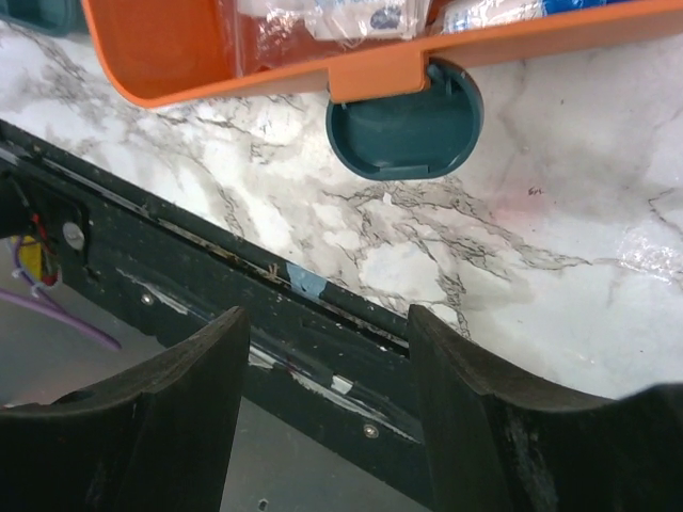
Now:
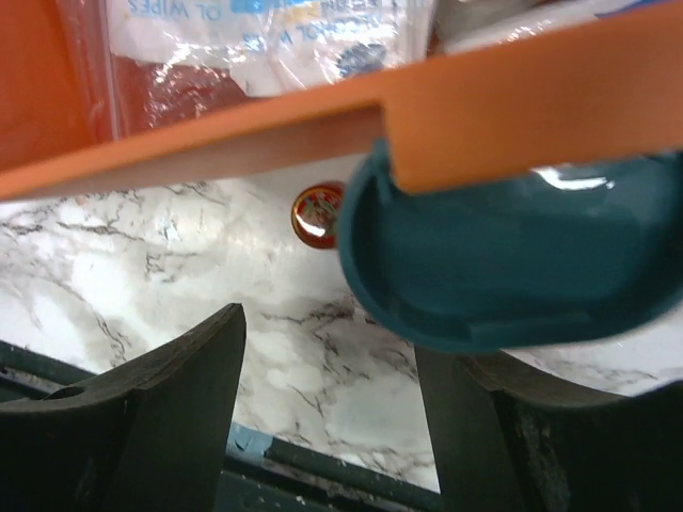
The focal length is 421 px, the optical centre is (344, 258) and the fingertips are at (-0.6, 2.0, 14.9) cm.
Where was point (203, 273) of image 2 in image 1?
[286, 160]
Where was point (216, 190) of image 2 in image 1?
[298, 100]
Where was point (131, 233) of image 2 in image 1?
[242, 127]
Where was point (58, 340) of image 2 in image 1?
[193, 200]
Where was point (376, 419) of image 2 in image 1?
[392, 274]
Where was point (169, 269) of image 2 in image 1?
[265, 155]
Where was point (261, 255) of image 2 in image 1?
[325, 149]
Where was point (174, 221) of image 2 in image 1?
[270, 121]
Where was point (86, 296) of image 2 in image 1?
[212, 170]
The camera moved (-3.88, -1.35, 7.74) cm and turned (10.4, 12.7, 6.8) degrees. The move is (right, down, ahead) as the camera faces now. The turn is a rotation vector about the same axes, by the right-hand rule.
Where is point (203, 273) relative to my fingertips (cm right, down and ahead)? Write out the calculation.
Same point in image 1: (286, 160)
Lens distortion: small
Corrected for the turn = (286, 160) rotated by (-10.4, -12.7, -6.8) degrees = (182, 248)
Disparity in y = 248 − 273 = -25 px
Pixels from centre = 248 − 258 = -10 px
Depth = (focal length × move down − pixels from centre × move ahead) / disparity = (421 × (-1.35) − (-10) × 7.74) / (-25) = (-568.35 − (-77.4)) / (-25) = -490.95 / (-25) = 19.6 cm
Right of the camera = (x − centre x) × depth / focal length = (203 − 344) × 19.6 / 421 = -6.6 cm
Down from the camera = (y − centre y) × depth / focal length = (273 − 258) × 19.6 / 421 = 0.7 cm
Offset = (right, down, depth) − fingertips = (-6.6, 0.7, 19.6) − (-0.6, 2.0, 14.9) = (-6.0, -1.3, 4.7) cm
Would closing now pinch that exact spot? no
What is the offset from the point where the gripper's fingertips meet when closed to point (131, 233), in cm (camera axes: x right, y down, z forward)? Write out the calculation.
Same point in image 1: (242, 127)
Lens distortion: small
Corrected for the turn = (242, 127) rotated by (-10.4, -12.7, -6.8) degrees = (130, 219)
Disparity in y = 219 − 233 = -14 px
Pixels from centre = 219 − 258 = -39 px
Depth = (focal length × move down − pixels from centre × move ahead) / disparity = (421 × (-1.35) − (-39) × 7.74) / (-14) = (-568.35 − (-301.86)) / (-14) = -266.49 / (-14) = 19.0 cm
Right of the camera = (x − centre x) × depth / focal length = (131 − 344) × 19.0 / 421 = -9.6 cm
Down from the camera = (y − centre y) × depth / focal length = (233 − 258) × 19.0 / 421 = -1.1 cm
Offset = (right, down, depth) − fingertips = (-9.6, -1.1, 19.0) − (-0.6, 2.0, 14.9) = (-9.0, -3.1, 4.1) cm
Would closing now pinch that exact spot? no
